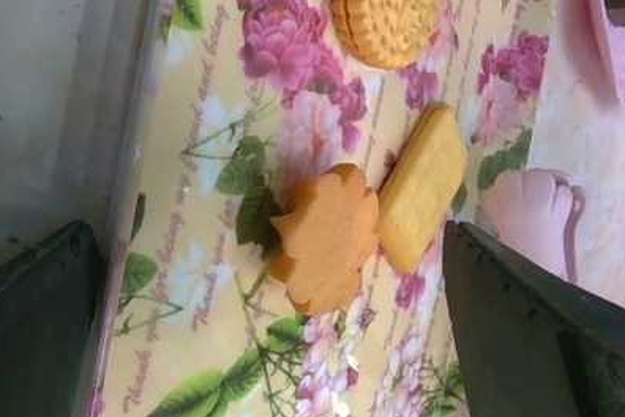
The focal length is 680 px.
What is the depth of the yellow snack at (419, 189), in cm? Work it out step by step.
True size ≈ 5.8 cm
Edge pixels: (386, 256), (456, 117)
Apparent size = √((456 − 386)² + (256 − 117)²) = 156 px
Depth = focal length × true size ÷ apparent size = 680 × 5.8 ÷ 156 = 25.3 cm
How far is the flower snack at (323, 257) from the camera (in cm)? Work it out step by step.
True size ≈ 4.2 cm
Edge pixels: (320, 314), (329, 167)
Apparent size = √((329 − 320)² + (314 − 167)²) = 147 px
Depth = focal length × true size ÷ apparent size = 680 × 4.2 ÷ 147 = 19.4 cm
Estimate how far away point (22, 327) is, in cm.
10.4
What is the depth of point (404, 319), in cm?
26.1
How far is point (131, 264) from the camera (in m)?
0.160
